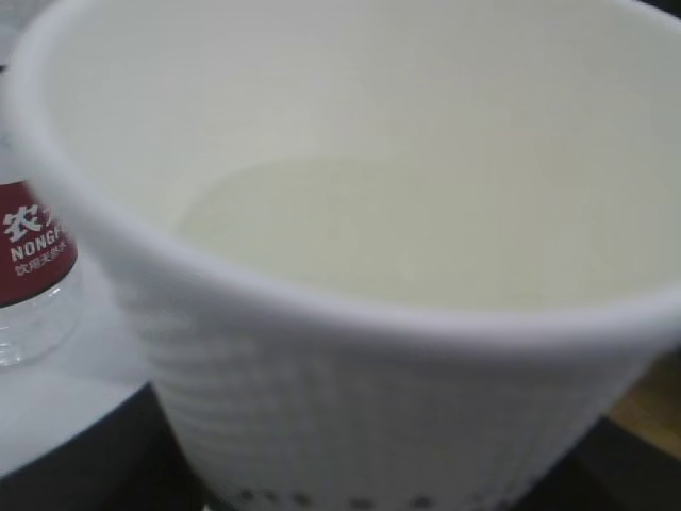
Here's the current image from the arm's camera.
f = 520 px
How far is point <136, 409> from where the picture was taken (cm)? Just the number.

8.2

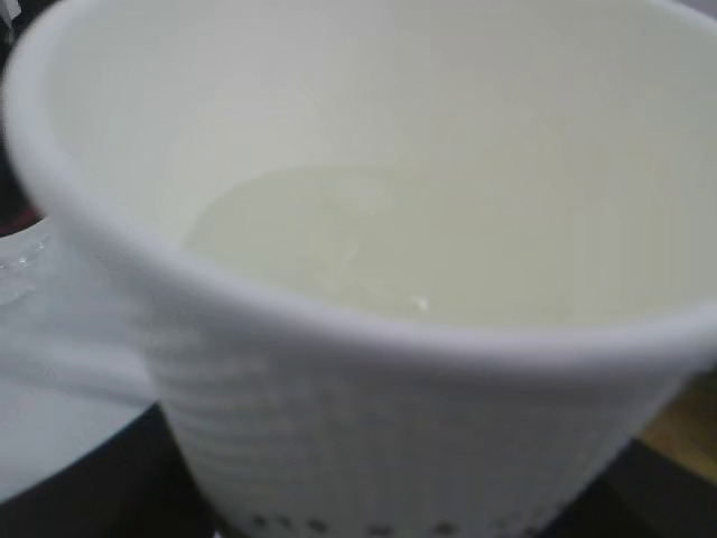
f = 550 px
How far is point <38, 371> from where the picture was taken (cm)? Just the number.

21.7

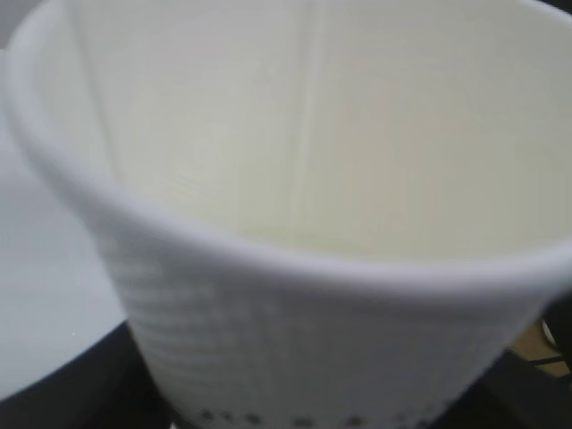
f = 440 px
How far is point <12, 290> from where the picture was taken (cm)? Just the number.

22.1

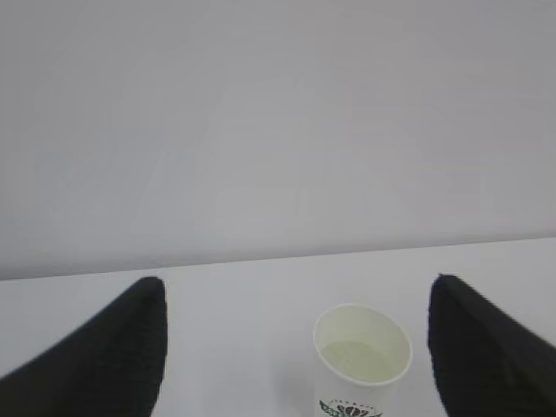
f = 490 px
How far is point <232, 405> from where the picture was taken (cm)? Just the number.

48.6

